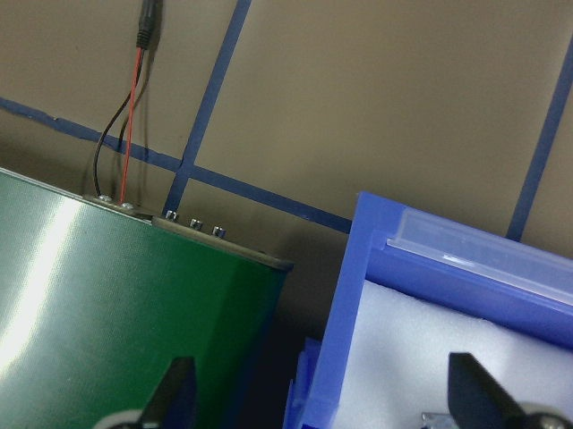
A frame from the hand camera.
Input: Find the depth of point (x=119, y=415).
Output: 8.9 in
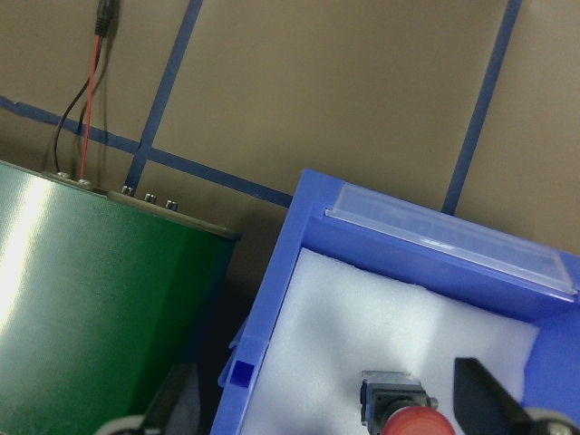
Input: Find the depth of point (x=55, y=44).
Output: 12.9 in
